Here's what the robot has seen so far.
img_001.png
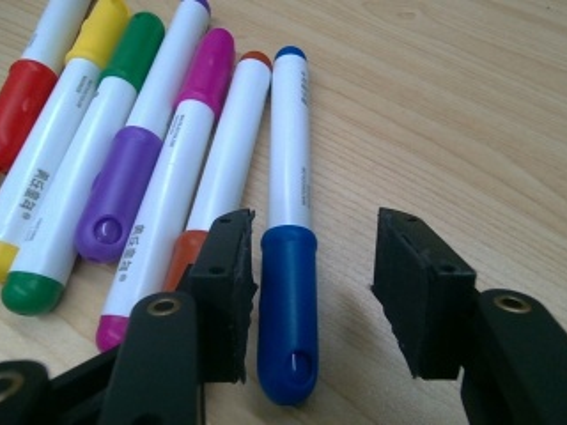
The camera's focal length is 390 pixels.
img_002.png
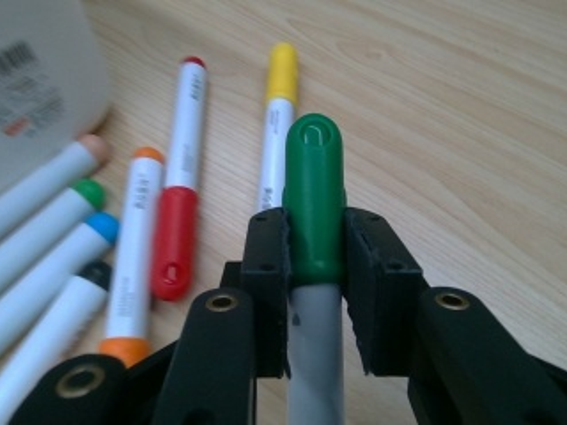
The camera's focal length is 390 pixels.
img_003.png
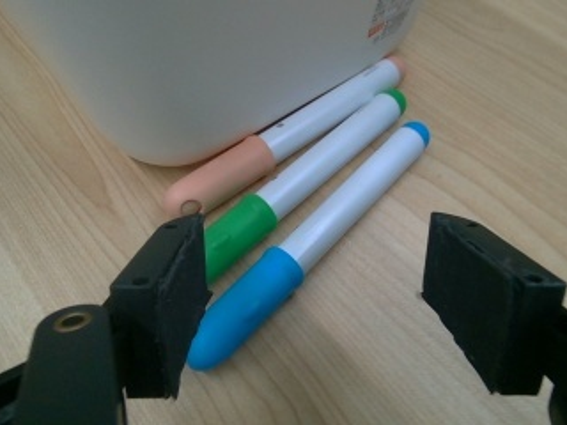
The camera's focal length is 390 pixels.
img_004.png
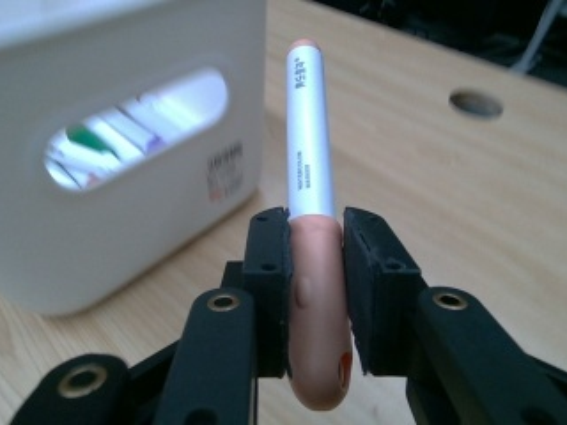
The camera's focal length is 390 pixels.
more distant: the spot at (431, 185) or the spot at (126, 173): The spot at (431, 185).
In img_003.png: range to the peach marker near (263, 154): 6 in.
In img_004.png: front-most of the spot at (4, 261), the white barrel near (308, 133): The white barrel near (308, 133).
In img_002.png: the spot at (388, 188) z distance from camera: 7 in.
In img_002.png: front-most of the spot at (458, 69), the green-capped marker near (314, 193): The green-capped marker near (314, 193).
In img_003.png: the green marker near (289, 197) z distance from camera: 6 in.
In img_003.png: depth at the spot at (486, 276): 3 in.
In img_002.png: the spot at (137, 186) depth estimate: 6 in.
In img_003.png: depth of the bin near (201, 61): 4 in.
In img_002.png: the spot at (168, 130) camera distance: 8 in.
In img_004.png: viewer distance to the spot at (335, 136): 13 in.
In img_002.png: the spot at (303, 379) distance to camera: 3 in.
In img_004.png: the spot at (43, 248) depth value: 6 in.
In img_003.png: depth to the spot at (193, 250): 3 in.
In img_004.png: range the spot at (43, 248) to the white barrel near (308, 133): 5 in.
